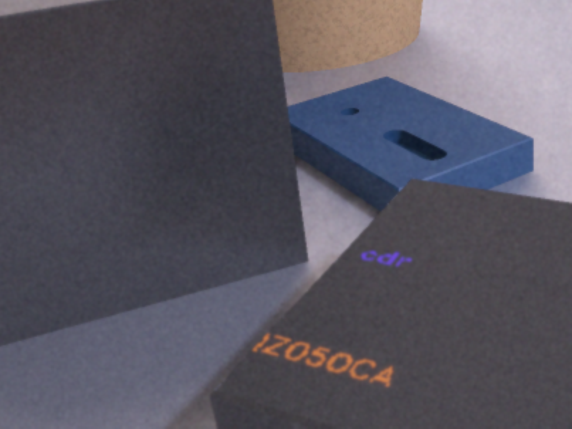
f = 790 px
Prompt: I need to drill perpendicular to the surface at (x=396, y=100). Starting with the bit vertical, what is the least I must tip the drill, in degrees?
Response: 0

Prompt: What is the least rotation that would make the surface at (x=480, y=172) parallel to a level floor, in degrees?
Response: 90

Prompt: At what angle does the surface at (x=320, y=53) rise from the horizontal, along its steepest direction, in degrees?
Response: 80

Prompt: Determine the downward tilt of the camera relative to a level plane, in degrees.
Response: 29

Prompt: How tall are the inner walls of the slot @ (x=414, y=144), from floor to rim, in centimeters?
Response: 0.5

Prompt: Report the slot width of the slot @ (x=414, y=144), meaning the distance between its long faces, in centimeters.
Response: 0.8

